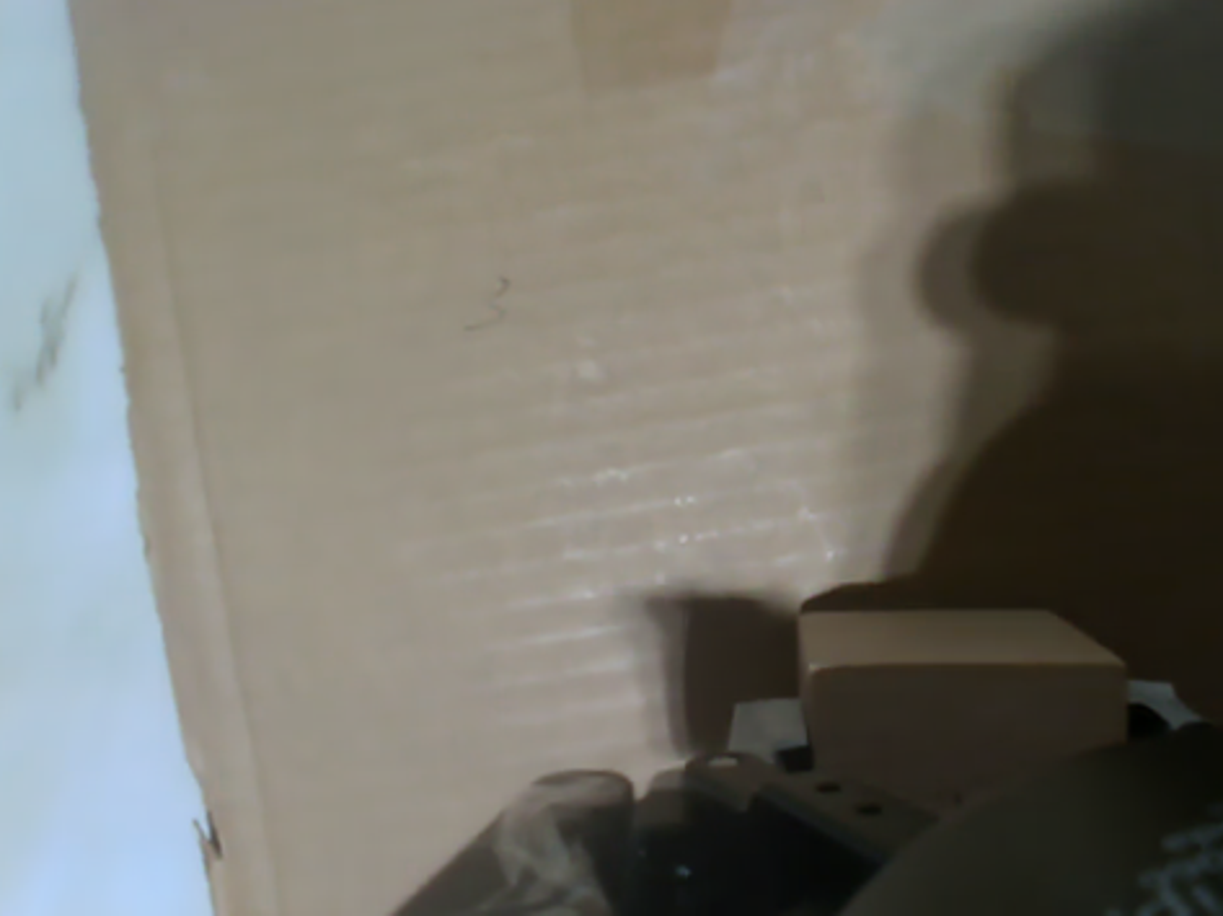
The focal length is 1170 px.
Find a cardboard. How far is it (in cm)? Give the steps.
Location: (952, 697)
Endpoints: (805, 714), (1125, 704)
Span in pixels = sqrt((1125 - 805)^2 + (714 - 704)^2) = 320 px
Actual span: about 4.5 cm
Distance = focal length * actual span / span in pixels = 1170 * 4.5 / 320 = 16.5 cm
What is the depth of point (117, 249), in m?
0.25
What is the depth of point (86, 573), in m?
0.25
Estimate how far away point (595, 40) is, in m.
0.24
